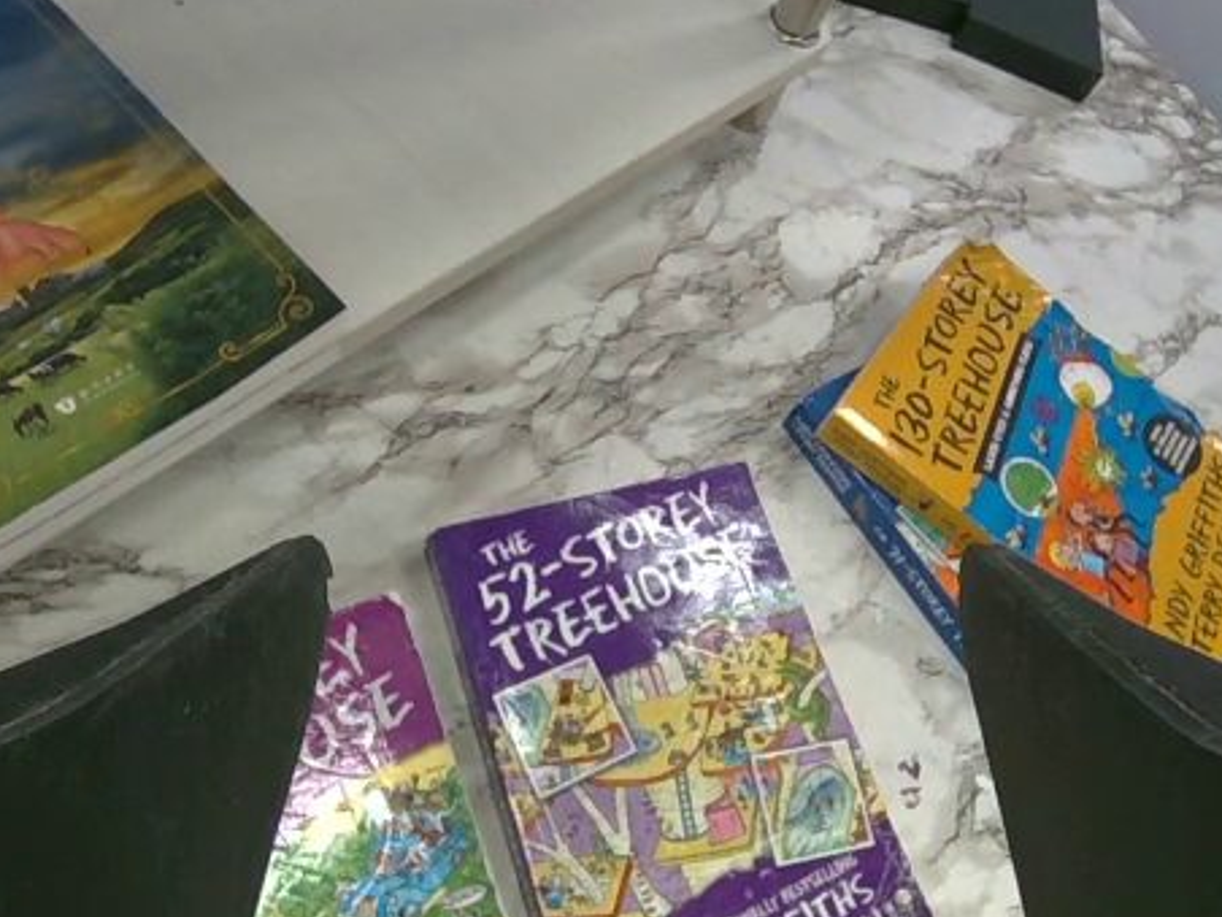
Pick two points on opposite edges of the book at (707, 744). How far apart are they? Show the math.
Real span: about 13.3 cm
Opposite edges: (503, 821), (840, 695)
Span in pixels = sqrt((840 - 503)^2 + (821 - 695)^2) = 360 px
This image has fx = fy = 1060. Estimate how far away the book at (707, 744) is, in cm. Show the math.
Distance = focal length * real span / span in pixels = 1060 * 13.3 / 360 = 39.2 cm
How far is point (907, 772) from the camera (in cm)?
42.7
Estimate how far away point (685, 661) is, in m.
0.39
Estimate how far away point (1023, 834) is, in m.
0.12
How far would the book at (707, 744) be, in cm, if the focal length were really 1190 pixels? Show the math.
Distance = focal length * real span / span in pixels = 1190 * 13.3 / 360 = 44.0 cm
